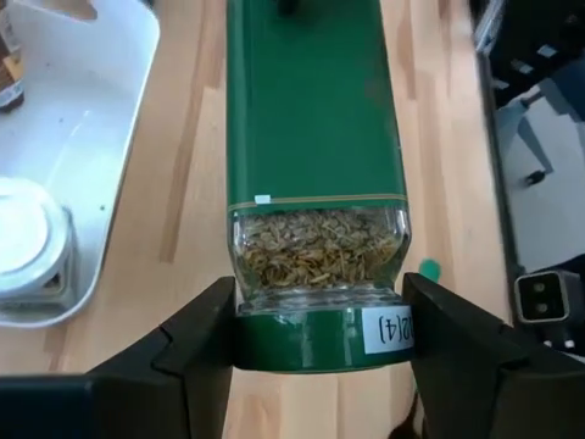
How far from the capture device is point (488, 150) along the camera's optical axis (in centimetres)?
44.8

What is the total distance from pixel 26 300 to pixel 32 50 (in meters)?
0.197

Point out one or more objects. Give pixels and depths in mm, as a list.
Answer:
- spice jar (312, 145): 91 mm
- white tray (118, 145): 280 mm

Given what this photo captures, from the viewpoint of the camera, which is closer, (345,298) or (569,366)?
(569,366)

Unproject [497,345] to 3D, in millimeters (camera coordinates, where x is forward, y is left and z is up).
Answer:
(68, -35, -22)

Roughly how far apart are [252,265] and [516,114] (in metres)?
1.974

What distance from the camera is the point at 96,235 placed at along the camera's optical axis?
255 mm

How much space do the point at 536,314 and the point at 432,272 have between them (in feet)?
0.330

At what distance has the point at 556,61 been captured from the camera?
63.1 cm

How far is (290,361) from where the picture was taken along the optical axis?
0.080 m

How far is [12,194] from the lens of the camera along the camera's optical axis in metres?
0.147

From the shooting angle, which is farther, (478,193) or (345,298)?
(478,193)

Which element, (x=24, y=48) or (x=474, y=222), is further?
(x=474, y=222)

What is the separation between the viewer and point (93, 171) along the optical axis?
26.7 centimetres

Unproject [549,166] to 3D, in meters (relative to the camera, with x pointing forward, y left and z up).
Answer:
(1.810, -1.159, 0.239)

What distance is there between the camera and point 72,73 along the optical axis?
0.284m

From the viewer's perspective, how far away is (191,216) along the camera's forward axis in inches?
11.35

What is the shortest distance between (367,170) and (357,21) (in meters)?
0.041
